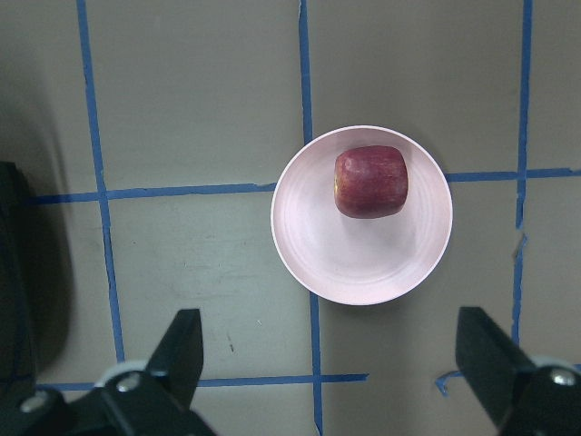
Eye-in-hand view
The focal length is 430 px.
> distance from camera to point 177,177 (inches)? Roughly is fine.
19 in
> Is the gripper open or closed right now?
It is open.
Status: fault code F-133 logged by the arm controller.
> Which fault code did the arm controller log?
F-133
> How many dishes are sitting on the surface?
There is one dish on the surface.
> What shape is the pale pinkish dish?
It is round.
